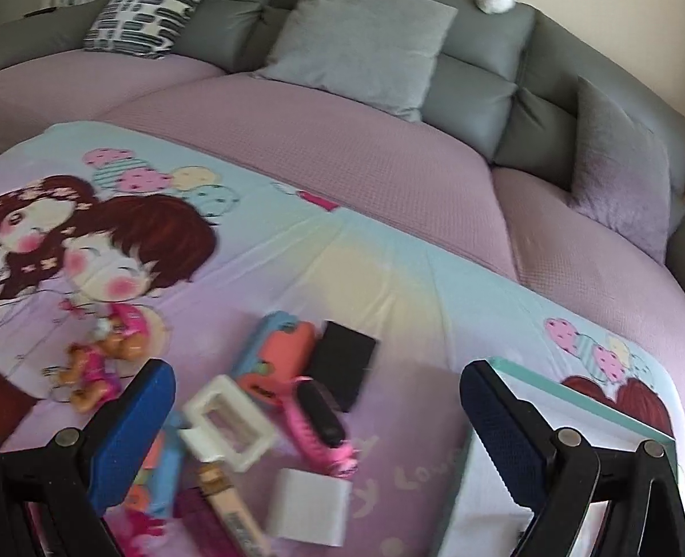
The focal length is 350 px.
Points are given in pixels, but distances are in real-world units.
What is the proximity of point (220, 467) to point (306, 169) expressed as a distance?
1.255ft

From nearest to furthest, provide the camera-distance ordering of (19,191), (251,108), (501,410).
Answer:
1. (501,410)
2. (19,191)
3. (251,108)

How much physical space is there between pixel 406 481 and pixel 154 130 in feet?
1.788

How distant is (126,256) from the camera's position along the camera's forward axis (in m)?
0.256

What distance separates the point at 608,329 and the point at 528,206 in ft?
1.033

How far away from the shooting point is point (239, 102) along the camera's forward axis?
574mm

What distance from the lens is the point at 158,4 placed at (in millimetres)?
667

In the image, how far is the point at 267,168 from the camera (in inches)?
17.29

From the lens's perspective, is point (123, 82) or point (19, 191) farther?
point (123, 82)

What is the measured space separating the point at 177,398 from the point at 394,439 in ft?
0.481

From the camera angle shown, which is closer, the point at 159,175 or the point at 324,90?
the point at 159,175

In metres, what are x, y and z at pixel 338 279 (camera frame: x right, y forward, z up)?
(-0.004, 0.311, -0.001)

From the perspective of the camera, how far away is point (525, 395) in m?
0.259

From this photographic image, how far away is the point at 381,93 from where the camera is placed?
0.703 metres

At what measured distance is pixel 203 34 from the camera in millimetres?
803

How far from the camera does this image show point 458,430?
0.236 metres

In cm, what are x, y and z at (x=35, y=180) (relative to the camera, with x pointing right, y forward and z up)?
(-34.7, 27.4, 11.0)

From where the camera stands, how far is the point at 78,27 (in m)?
0.771

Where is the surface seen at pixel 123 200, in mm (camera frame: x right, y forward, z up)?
(-220, 299, 78)

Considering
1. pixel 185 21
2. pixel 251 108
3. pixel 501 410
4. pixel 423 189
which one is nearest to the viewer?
pixel 501 410

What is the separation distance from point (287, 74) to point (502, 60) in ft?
1.999

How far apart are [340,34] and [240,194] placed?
1.886 feet

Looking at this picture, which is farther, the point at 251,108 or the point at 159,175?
the point at 251,108
